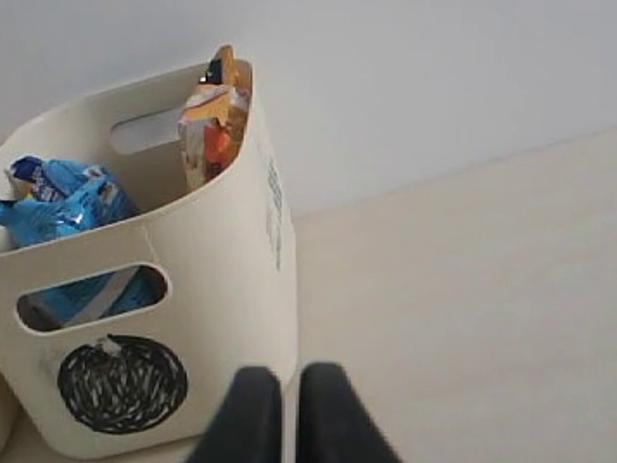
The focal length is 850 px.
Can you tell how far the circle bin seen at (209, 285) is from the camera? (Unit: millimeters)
Around 426 millimeters

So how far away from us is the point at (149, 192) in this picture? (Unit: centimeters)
Around 64.5 centimeters

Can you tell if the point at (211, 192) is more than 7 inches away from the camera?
Yep

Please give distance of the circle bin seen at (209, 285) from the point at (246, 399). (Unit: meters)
Around 0.325 meters

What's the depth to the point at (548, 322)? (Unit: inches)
Around 18.8 inches

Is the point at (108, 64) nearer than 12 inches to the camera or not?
Nope

